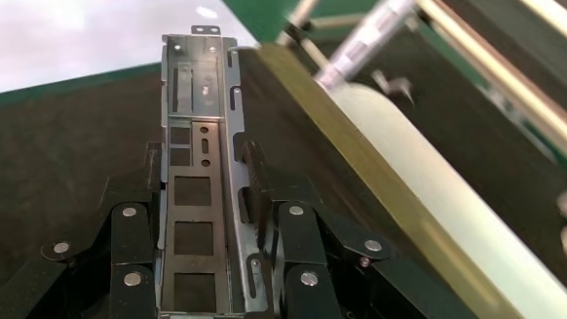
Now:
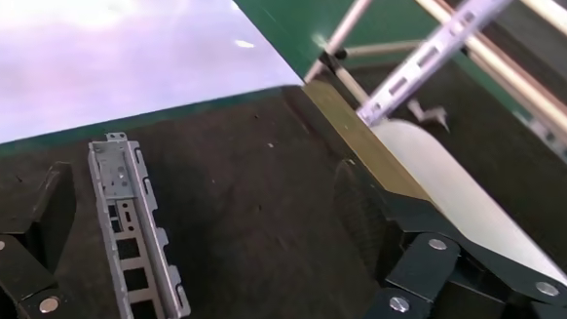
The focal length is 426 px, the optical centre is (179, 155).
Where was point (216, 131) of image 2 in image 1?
hidden
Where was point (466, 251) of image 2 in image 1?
on the gripper
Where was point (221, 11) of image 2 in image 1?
out of view
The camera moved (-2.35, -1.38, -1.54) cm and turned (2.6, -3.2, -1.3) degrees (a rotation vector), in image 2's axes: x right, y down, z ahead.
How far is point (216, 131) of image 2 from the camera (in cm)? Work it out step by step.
Match in image 1: hidden, so can't triangulate
Depth ≈ 35.3 cm
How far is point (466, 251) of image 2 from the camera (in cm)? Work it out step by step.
Match in image 1: it moves with the camera, so can't triangulate
Depth ≈ 10.5 cm
